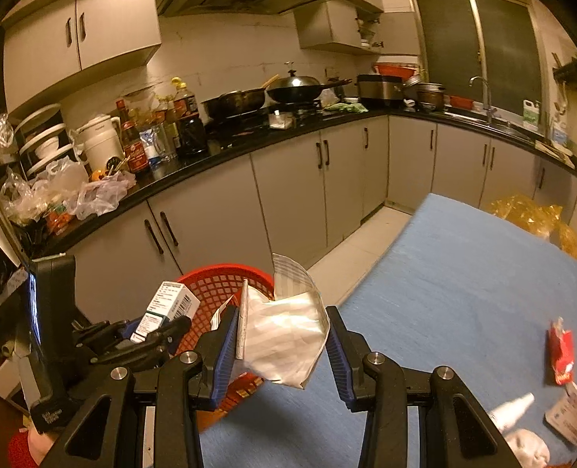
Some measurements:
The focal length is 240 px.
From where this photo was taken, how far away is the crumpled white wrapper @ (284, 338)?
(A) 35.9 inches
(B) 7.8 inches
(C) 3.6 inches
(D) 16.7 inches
(C)
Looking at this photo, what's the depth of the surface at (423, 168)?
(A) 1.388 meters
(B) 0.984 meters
(A)
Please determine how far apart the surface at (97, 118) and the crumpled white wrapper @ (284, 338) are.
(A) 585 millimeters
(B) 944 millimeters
(B)
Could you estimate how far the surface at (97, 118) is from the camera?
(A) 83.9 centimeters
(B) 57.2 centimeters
(B)
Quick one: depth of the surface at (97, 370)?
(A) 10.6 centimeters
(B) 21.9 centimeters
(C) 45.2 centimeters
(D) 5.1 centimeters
(A)
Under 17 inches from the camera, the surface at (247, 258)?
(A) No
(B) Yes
(A)
